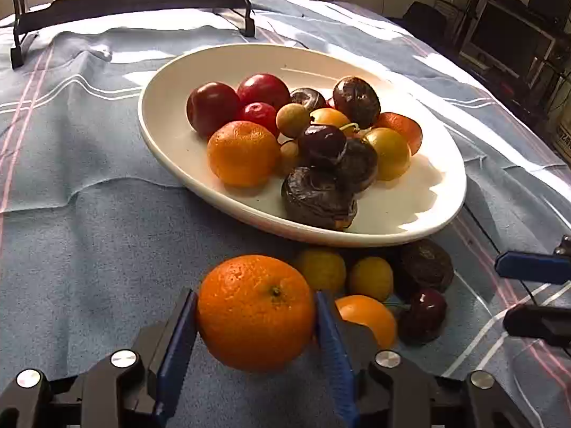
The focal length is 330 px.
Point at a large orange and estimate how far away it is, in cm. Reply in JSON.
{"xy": [256, 311], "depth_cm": 10.2}
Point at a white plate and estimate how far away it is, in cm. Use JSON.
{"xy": [173, 134], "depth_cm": 21.8}
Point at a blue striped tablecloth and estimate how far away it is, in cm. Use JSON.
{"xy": [19, 197], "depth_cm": 17.5}
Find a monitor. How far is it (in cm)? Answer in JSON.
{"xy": [507, 37], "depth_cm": 102.7}
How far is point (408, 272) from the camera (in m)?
0.163
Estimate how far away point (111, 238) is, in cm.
16.3
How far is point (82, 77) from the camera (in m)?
0.257
